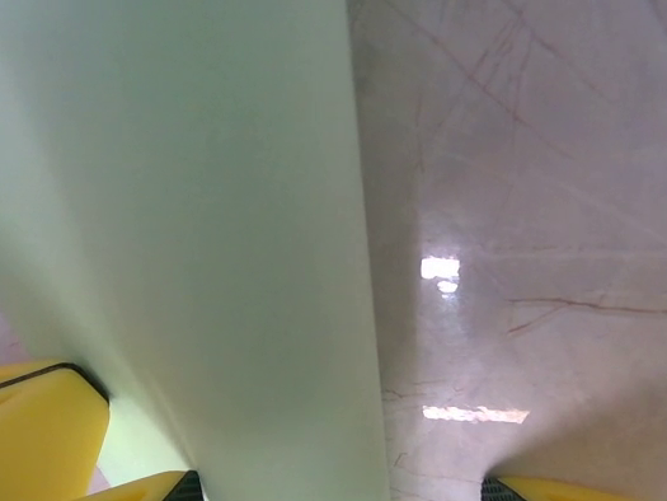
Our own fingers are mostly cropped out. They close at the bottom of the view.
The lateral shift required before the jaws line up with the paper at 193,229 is 0.023m left.
